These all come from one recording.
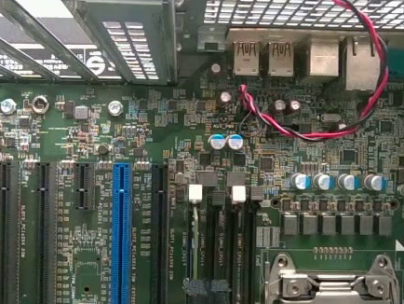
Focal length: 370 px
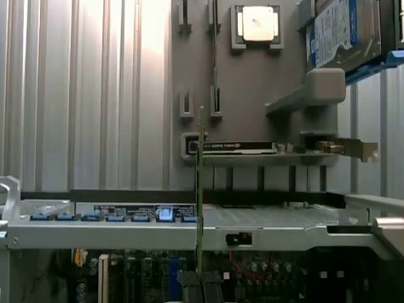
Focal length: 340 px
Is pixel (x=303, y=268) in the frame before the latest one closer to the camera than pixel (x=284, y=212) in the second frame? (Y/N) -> Y
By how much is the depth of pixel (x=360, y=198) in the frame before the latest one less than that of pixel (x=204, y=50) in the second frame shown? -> 0.212 meters
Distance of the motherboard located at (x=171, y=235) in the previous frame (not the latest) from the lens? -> Roughly 0.203 meters
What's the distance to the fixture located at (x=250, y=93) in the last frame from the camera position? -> Roughly 0.424 meters
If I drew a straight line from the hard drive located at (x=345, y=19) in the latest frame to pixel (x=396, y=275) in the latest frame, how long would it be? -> Roughly 0.246 meters
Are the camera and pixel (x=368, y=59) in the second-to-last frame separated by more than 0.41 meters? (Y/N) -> N
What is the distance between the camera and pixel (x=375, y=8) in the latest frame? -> Roughly 0.290 meters
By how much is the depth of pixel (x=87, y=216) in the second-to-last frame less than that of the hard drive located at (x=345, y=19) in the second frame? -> 0.134 meters
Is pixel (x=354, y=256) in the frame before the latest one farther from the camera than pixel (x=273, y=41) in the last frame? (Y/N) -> N
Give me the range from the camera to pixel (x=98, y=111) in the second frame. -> Roughly 0.413 meters
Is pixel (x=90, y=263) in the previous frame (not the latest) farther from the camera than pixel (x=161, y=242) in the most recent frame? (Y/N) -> N
